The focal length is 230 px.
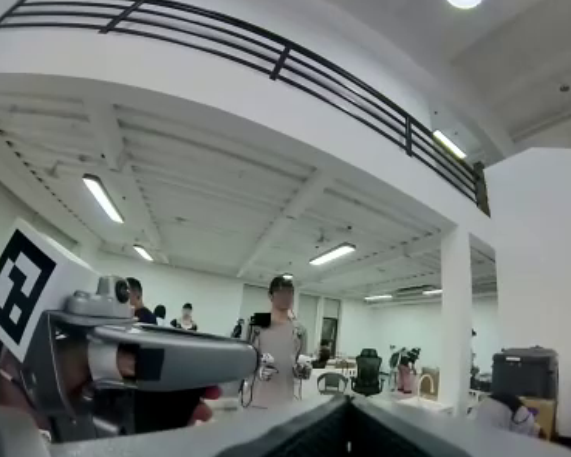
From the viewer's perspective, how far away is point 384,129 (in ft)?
7.756

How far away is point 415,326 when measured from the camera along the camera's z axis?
4.931 meters

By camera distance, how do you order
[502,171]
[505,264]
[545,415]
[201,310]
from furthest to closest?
1. [201,310]
2. [502,171]
3. [505,264]
4. [545,415]

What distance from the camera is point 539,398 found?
0.745 m

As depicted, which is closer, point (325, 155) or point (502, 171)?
point (325, 155)

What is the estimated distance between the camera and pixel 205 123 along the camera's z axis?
5.223ft

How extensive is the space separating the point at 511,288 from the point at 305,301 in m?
4.664

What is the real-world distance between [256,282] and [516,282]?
17.584 feet

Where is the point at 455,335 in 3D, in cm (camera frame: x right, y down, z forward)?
(152.8, 93.9, 158.2)

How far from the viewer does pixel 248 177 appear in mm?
2381

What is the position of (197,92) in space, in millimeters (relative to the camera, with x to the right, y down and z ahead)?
(-580, -862, 1456)

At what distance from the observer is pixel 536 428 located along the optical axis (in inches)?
18.76

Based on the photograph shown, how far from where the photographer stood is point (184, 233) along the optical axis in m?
3.938

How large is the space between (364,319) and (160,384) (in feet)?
20.443

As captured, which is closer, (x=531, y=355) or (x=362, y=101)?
(x=531, y=355)

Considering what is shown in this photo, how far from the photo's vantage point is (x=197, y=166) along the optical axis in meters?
2.313

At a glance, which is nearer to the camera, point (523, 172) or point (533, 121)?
point (523, 172)

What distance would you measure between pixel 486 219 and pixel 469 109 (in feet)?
8.400

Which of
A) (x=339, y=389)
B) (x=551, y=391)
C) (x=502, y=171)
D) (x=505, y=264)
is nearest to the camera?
(x=551, y=391)

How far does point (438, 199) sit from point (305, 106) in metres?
1.474

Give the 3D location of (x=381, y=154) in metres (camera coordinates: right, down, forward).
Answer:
(0.769, -0.653, 1.855)

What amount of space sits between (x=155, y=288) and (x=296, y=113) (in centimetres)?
540.4

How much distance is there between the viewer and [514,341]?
1533 mm
